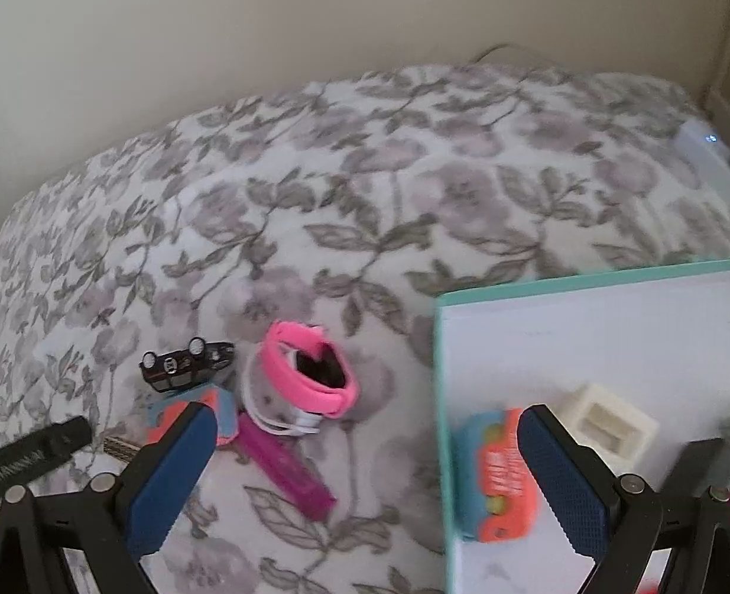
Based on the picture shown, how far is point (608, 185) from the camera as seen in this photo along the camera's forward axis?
241mm

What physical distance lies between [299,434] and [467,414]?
0.324 feet

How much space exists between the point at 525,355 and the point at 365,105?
0.283 metres

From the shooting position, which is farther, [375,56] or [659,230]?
[375,56]

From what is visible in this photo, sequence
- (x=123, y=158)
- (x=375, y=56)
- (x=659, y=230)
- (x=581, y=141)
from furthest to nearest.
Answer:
(x=123, y=158)
(x=375, y=56)
(x=581, y=141)
(x=659, y=230)

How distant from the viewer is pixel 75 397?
257mm

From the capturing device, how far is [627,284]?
0.619 feet

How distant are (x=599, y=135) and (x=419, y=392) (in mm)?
284

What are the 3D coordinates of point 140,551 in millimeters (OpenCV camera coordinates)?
(-49, 56, 53)

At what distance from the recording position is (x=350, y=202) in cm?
27.7

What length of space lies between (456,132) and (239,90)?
307mm

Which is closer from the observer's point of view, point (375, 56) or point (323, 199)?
point (323, 199)

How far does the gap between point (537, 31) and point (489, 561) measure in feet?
1.677

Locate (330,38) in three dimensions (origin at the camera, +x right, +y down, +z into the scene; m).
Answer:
(-0.041, -0.310, 0.355)

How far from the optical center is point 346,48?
1.203 feet

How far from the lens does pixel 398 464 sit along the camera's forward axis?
19.2 cm

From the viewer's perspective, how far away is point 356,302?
0.241 m

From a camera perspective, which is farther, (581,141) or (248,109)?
(248,109)

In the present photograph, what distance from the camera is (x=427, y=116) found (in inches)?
12.20

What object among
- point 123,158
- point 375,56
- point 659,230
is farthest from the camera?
point 123,158

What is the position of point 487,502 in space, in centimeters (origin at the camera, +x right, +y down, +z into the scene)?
(6.1, 10.1, 15.3)

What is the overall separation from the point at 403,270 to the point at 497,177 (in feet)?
0.359

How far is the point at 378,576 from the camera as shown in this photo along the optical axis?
163mm
